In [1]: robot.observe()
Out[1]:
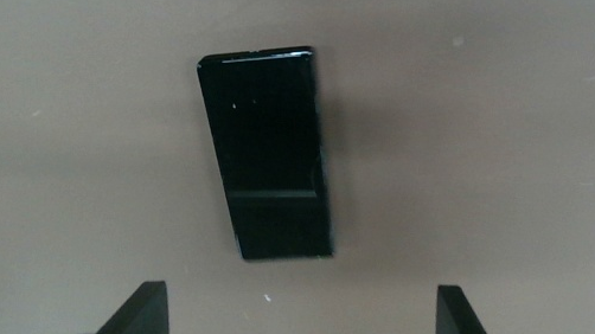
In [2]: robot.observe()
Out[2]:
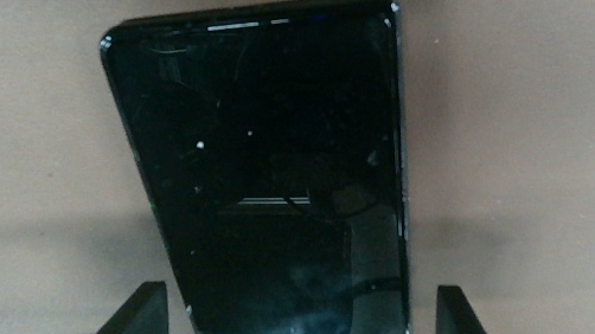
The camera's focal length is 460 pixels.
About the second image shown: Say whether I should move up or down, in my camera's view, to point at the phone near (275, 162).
Up from the camera's view.

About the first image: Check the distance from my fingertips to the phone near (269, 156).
Something like 15.4 cm.

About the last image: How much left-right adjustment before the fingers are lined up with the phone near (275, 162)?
0.6 cm to the left, more or less.

